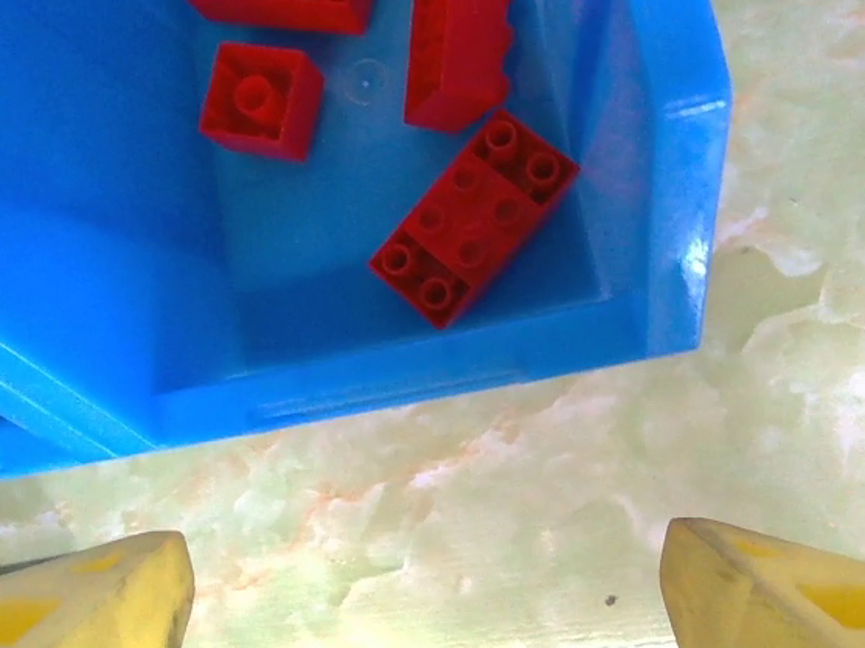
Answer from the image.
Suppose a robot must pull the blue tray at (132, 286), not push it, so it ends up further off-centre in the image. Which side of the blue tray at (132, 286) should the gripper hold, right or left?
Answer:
left
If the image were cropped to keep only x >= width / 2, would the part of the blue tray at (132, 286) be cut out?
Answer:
yes
